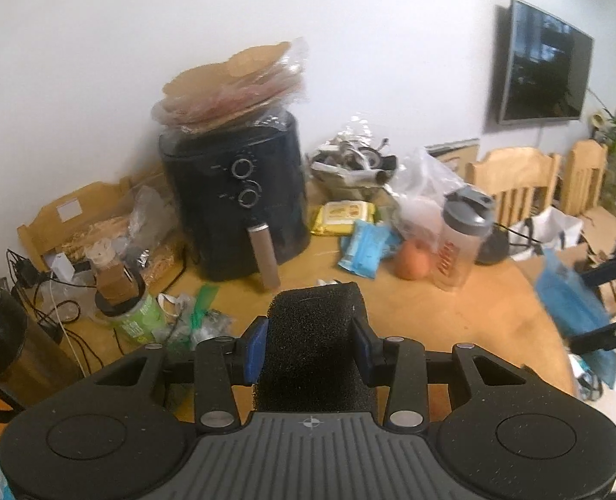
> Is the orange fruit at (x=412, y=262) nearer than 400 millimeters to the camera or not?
No
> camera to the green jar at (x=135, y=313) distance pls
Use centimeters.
Depth: 45.3 centimeters.
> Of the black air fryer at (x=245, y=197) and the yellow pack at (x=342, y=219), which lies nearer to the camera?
The black air fryer sits closer.
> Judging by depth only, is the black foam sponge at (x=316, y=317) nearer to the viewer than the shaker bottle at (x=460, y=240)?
Yes
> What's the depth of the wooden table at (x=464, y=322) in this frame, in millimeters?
499 millimeters.
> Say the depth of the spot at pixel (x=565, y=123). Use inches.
The camera is 49.6 inches from the spot at pixel (x=565, y=123).
